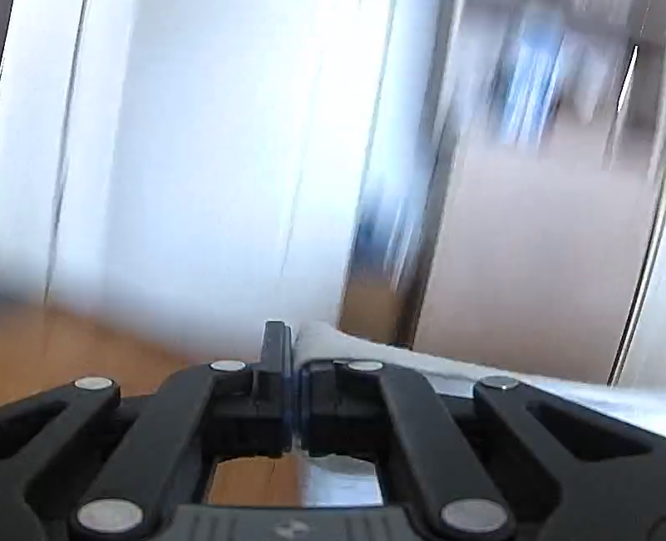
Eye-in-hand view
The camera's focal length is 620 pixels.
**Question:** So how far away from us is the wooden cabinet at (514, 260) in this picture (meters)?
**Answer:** Around 1.20 meters

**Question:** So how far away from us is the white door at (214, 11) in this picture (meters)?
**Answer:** Around 1.23 meters

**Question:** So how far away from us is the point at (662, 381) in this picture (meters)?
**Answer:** Around 1.23 meters

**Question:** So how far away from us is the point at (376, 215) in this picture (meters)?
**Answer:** Around 1.31 meters

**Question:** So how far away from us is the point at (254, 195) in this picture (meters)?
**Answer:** Around 1.31 meters

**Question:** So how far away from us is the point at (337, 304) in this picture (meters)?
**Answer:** Around 1.32 meters

